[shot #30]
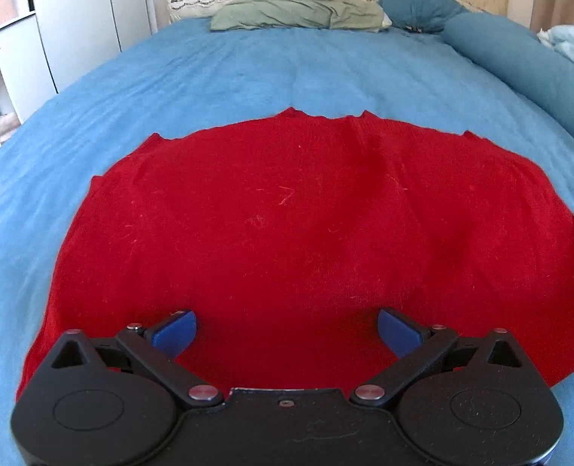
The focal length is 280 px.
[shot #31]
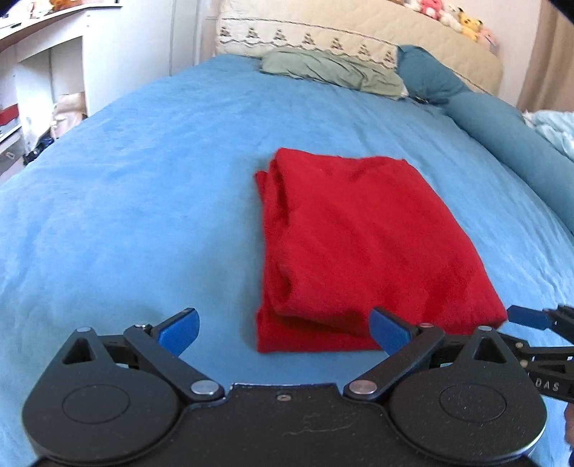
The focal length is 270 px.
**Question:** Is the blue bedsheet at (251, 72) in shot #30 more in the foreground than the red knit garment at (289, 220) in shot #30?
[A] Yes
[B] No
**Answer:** B

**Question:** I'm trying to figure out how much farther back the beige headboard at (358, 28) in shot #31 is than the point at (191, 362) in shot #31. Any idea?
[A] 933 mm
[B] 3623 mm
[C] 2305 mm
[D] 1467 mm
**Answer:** A

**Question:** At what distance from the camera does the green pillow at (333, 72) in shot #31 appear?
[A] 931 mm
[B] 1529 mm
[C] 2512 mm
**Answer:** A

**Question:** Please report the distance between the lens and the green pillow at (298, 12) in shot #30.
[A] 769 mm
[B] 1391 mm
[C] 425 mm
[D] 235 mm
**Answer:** A

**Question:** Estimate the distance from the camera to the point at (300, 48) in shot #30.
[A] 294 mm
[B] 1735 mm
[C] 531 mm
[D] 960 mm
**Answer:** C

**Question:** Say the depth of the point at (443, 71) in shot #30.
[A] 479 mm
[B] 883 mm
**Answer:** A

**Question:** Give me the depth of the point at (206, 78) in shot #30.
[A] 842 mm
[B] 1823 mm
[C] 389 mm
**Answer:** C

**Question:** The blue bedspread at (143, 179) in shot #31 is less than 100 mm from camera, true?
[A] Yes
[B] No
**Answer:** B

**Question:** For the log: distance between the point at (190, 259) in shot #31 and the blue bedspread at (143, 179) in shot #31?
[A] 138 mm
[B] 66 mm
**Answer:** A

